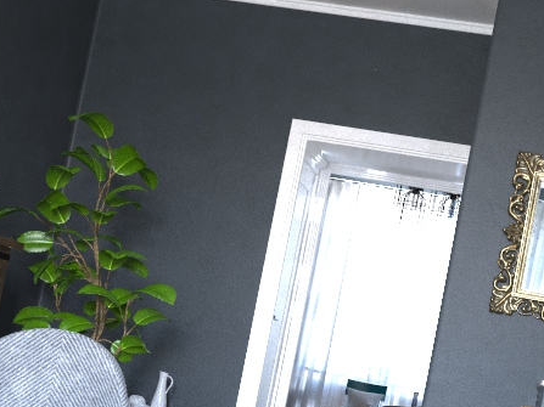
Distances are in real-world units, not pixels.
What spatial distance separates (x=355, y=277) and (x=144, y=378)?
470cm

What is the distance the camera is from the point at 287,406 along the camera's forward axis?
10835 millimetres

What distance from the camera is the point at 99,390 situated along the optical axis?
128 inches

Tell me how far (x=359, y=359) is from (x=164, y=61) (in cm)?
490

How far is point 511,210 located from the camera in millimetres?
5037

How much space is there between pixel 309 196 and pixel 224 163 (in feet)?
2.85

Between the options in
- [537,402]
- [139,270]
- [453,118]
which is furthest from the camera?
[453,118]

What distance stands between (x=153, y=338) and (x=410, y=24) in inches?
95.1

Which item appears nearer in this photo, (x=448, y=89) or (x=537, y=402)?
(x=537, y=402)

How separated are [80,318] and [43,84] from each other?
1.66 meters

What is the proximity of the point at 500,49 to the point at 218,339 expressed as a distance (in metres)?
2.41

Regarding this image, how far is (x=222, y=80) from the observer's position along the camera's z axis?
6695mm

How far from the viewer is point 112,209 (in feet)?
22.0

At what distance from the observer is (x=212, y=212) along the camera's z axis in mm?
6560

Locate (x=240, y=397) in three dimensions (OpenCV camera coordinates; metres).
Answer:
(-0.19, 1.14, 6.28)

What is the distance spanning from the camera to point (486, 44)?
641 centimetres

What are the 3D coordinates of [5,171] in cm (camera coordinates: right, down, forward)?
(-146, -17, 605)

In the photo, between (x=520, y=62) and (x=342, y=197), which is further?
(x=342, y=197)

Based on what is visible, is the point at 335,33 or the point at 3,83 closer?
the point at 3,83

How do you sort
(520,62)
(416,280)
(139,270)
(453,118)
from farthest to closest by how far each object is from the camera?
(416,280) → (453,118) → (139,270) → (520,62)

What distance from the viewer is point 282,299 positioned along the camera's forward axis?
6995mm

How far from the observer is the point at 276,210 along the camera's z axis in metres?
6.44

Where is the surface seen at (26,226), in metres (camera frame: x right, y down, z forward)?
(-1.43, 0.14, 6.38)
